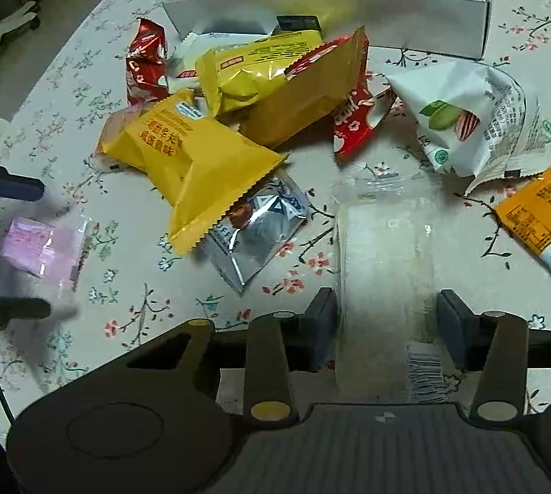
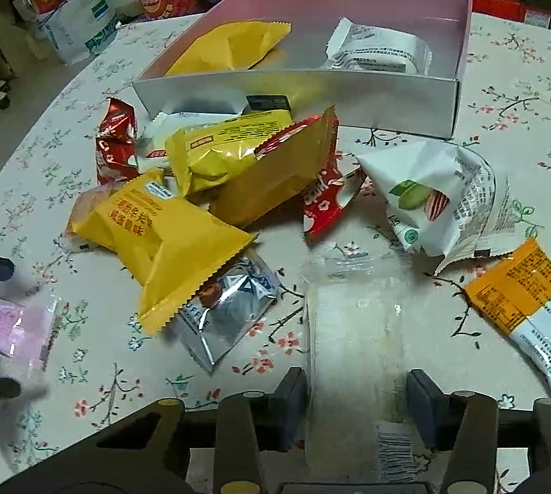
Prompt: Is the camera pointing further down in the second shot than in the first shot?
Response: No.

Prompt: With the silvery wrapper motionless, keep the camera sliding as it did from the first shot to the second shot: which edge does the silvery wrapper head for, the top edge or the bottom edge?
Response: The bottom edge.

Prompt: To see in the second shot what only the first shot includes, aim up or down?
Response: Down.

